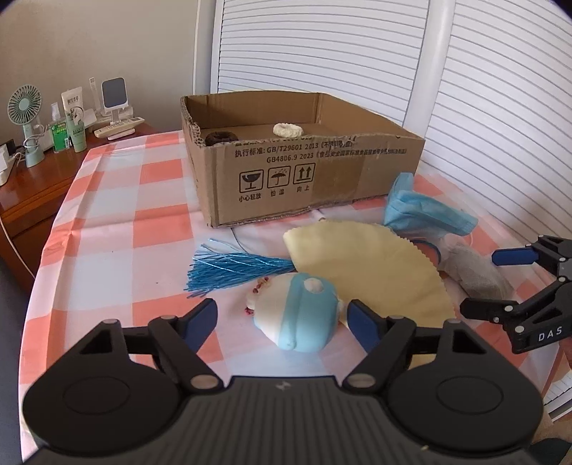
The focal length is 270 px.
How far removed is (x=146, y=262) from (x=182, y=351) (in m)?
0.142

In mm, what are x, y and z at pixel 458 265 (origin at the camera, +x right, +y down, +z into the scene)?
(159, 24, 204)

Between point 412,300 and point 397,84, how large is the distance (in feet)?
1.631

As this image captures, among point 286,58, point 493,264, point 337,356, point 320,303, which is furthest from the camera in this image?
point 286,58

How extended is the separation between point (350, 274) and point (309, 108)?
36.9 centimetres

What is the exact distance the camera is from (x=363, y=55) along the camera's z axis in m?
0.469

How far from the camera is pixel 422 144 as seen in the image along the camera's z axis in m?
0.263

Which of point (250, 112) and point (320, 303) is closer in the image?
point (320, 303)

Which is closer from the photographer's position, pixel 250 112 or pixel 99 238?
pixel 99 238

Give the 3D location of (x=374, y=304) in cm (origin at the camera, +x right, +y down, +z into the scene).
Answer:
(5.5, 4.0, 15.2)

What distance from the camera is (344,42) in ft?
1.573

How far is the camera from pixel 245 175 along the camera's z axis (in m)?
0.200

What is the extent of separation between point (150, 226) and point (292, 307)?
160 millimetres

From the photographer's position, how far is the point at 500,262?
22.0 cm

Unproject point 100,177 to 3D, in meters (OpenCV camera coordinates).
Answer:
(-0.231, -0.078, 0.274)

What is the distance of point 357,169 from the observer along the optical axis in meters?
0.246

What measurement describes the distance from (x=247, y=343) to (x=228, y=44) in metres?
0.931

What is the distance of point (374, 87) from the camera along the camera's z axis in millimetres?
493

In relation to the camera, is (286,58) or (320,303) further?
(286,58)

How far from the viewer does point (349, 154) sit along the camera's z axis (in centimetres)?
23.0

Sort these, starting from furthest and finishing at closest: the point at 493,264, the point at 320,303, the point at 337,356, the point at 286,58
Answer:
the point at 286,58
the point at 493,264
the point at 337,356
the point at 320,303

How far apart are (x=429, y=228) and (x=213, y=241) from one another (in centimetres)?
19.7

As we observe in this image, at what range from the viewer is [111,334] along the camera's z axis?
0.242ft
